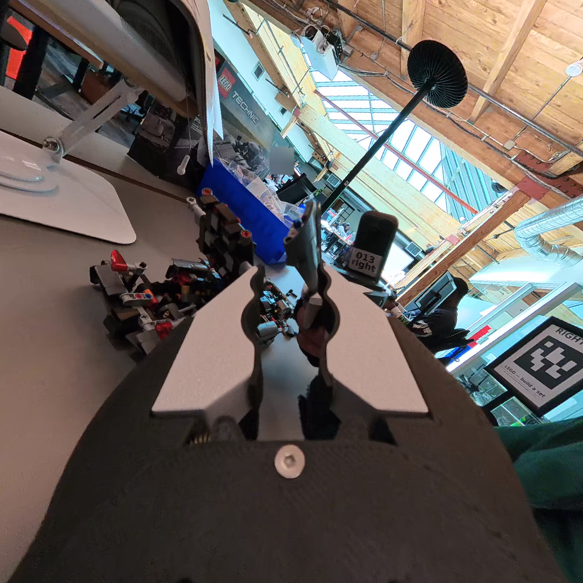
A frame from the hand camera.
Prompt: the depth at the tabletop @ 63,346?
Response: around 16.5 centimeters

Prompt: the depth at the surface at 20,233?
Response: around 20.5 centimeters

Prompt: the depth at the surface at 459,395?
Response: around 6.6 centimeters

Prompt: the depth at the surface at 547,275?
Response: around 377.3 centimeters

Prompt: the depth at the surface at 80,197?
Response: around 29.1 centimeters

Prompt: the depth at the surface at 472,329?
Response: around 450.2 centimeters

